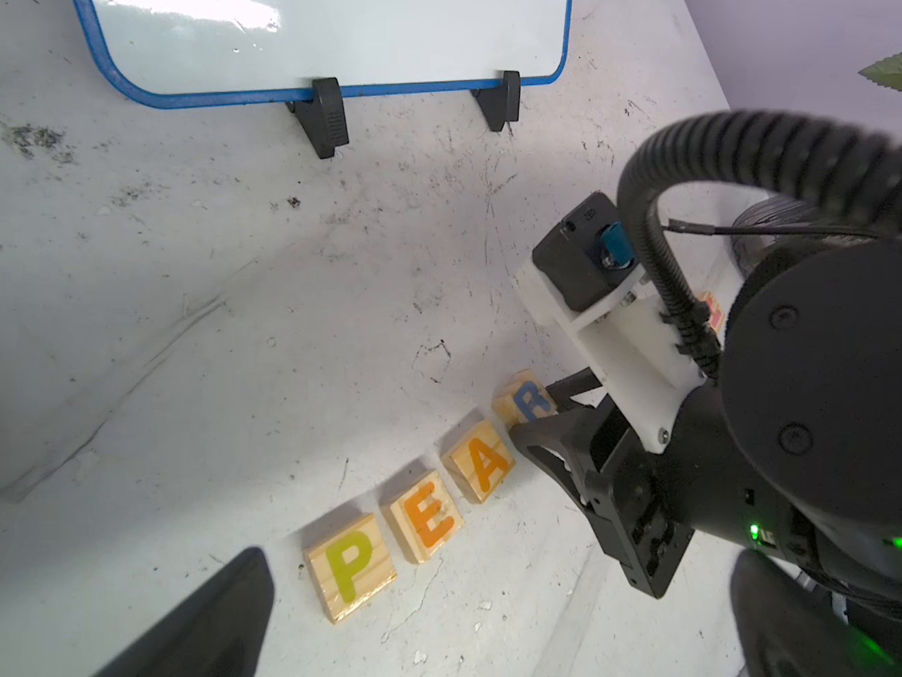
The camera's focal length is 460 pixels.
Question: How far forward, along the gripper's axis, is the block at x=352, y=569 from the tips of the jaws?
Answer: around 6.7 centimetres

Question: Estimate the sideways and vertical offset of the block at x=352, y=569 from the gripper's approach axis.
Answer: 6.6 centimetres left, 9.1 centimetres down

